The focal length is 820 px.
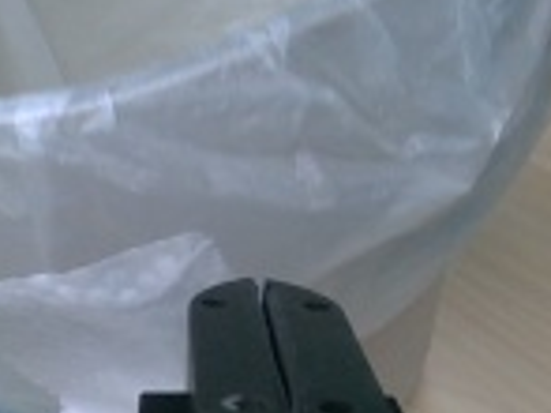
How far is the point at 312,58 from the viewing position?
0.613 feet

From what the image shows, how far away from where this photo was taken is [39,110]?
0.17 m

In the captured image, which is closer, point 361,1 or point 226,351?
point 226,351

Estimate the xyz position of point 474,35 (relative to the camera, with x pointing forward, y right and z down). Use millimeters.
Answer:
(201, 45, -39)

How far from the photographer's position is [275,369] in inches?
3.45

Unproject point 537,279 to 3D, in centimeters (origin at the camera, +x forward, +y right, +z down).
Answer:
(44.1, 13.4, 3.9)

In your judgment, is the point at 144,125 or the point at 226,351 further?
the point at 144,125

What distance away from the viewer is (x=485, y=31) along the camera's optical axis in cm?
20.2

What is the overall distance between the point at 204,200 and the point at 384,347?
171mm

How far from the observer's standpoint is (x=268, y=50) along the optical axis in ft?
0.60

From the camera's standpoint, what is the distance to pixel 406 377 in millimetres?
375

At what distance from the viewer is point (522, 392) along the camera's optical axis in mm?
393

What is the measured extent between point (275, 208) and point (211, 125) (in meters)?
0.02

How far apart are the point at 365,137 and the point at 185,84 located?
4.4 centimetres

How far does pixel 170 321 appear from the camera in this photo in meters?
0.14

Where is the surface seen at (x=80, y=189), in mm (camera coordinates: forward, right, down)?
(177, -43, -4)

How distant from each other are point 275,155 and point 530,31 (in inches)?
2.77

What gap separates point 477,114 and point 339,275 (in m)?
0.05

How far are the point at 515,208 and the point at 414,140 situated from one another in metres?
0.30

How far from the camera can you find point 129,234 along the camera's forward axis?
0.602ft
